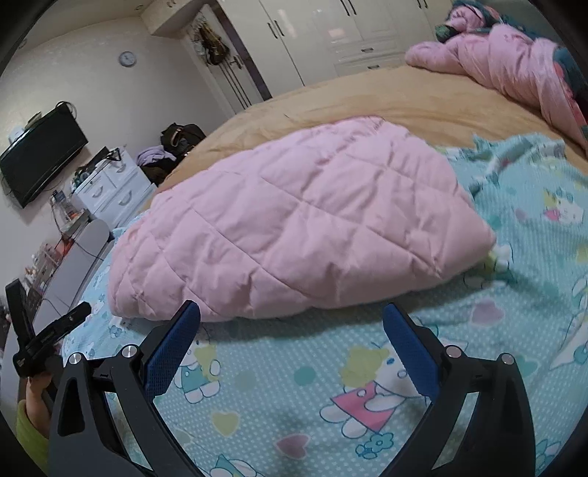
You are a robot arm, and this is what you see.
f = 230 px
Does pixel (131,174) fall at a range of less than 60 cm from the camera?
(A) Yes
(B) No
B
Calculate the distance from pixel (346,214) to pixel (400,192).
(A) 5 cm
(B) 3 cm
A
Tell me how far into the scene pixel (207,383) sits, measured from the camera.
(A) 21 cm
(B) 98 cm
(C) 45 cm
A
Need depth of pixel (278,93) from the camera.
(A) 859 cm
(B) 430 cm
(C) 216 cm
C
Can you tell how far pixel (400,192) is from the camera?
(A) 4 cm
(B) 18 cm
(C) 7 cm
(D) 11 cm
B
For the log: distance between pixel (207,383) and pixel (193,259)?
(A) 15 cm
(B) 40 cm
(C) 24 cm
A
